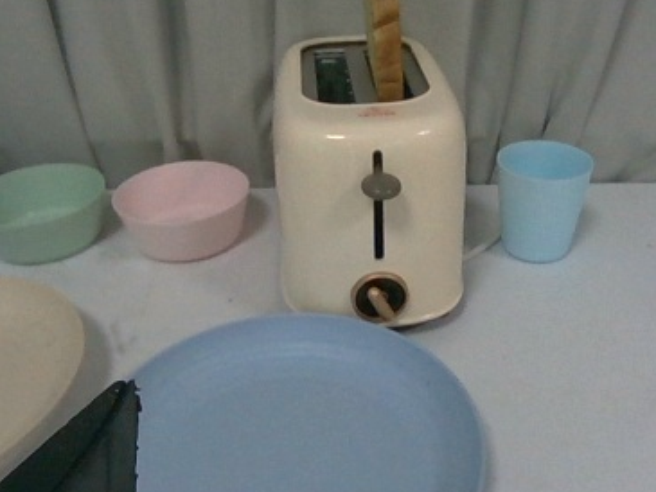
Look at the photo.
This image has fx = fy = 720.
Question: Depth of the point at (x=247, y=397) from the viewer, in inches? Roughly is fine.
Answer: From where the picture was taken, the point at (x=247, y=397) is about 18 inches away.

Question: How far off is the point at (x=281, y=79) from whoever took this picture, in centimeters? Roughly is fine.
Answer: The camera is separated from the point at (x=281, y=79) by 53 centimeters.

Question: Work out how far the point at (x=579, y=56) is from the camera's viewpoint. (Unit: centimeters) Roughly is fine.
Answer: The point at (x=579, y=56) lies at roughly 61 centimeters from the camera.

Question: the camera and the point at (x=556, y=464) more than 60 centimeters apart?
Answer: no

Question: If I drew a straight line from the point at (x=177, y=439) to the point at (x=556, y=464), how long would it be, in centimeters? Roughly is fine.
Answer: The distance from the point at (x=177, y=439) to the point at (x=556, y=464) is 23 centimeters.

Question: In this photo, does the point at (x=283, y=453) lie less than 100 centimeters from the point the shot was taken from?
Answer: yes

